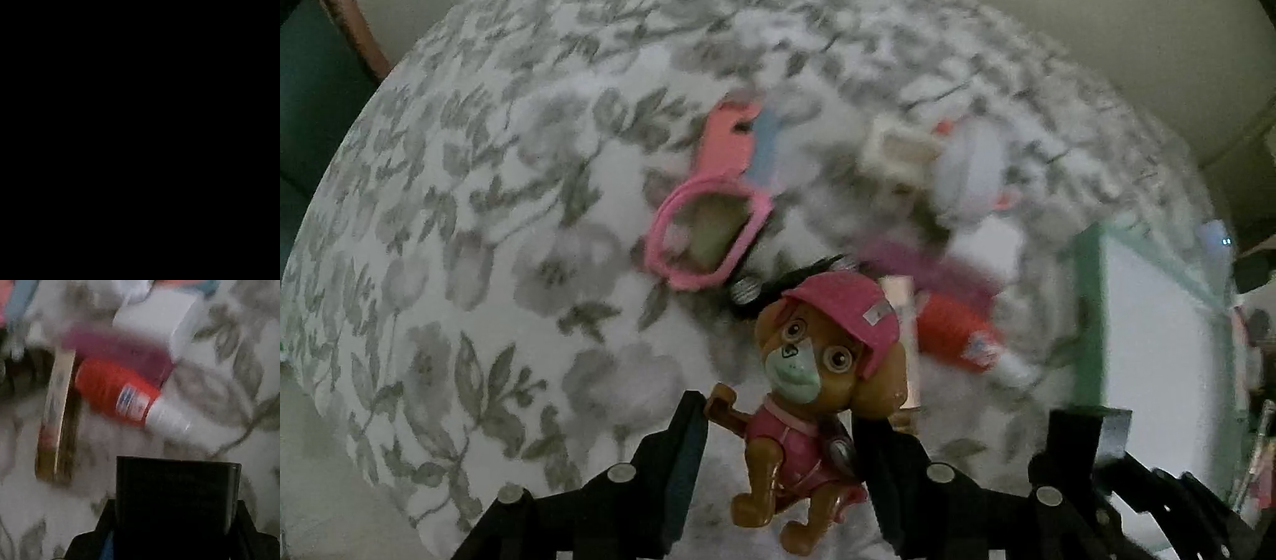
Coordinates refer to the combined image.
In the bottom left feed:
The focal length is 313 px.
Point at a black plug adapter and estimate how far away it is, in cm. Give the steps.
Position in the image: (174, 525)
Opposite edges: (114, 528), (230, 535)
Size in the image = sqrt((230 - 114)**2 + (535 - 528)**2) = 116 px
Physical size ~ 3.9 cm
Distance = focal length * physical size / size in the image = 313 * 3.9 / 116 = 10.5 cm
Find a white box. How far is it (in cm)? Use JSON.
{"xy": [160, 317], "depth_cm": 17.6}
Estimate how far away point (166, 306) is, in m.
0.18
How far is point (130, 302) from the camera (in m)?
0.18
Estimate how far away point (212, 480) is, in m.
0.10
